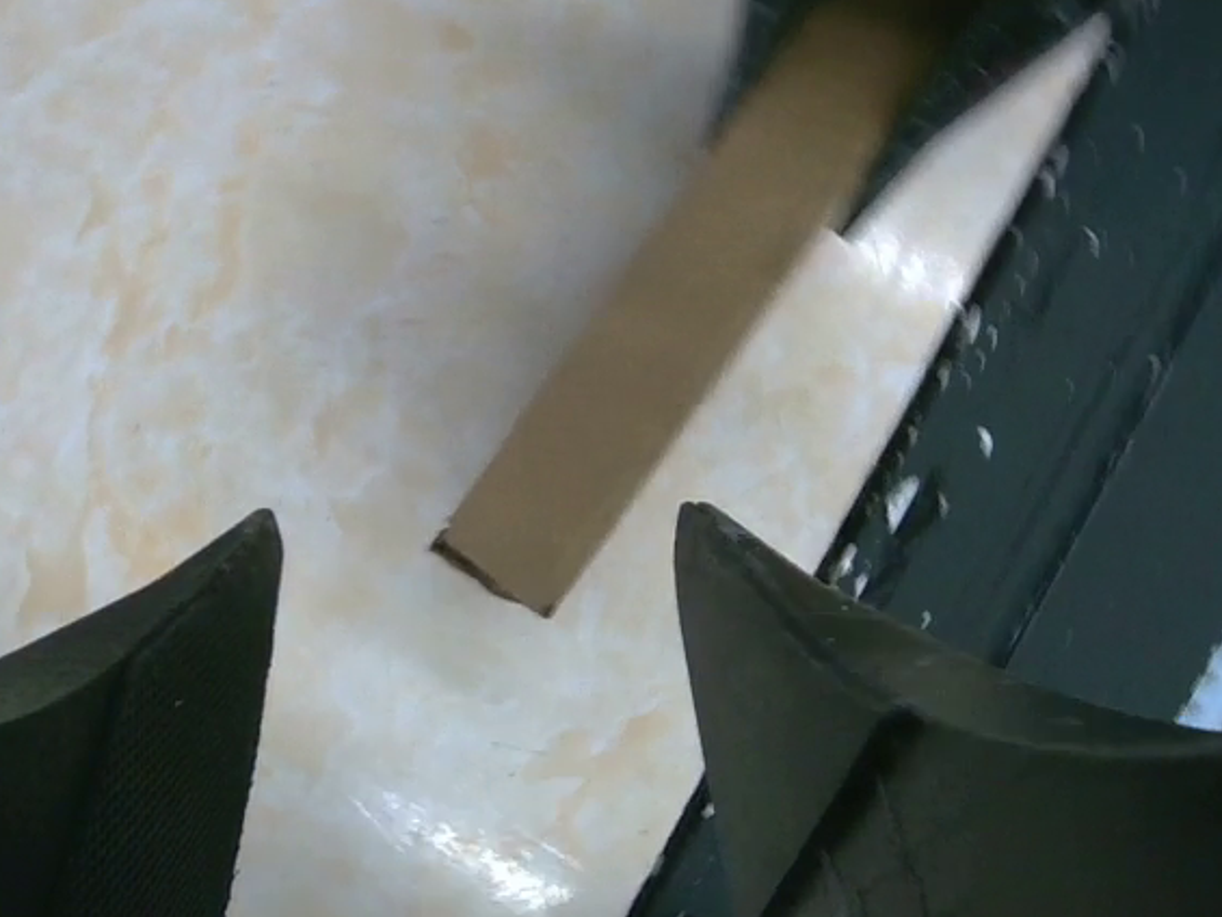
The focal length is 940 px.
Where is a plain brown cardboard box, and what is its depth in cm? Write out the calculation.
Location: (777, 182)
Endpoints: (689, 190), (793, 264)
Apparent span = sqrt((793 - 689)**2 + (264 - 190)**2) = 128 px
Real span ~ 2.7 cm
Distance = focal length * real span / apparent span = 940 * 2.7 / 128 = 19.8 cm
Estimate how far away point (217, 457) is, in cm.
35.2
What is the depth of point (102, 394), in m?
0.359
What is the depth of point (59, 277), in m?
0.365
